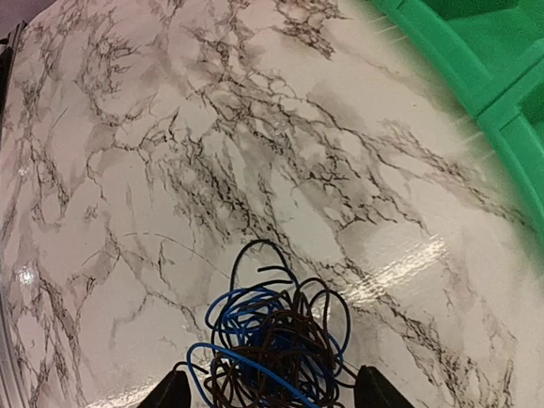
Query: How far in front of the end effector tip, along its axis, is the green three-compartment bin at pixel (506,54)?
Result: About 7.2 in.
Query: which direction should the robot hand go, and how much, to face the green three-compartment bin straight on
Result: 8.0 in right, then 5.1 in up.
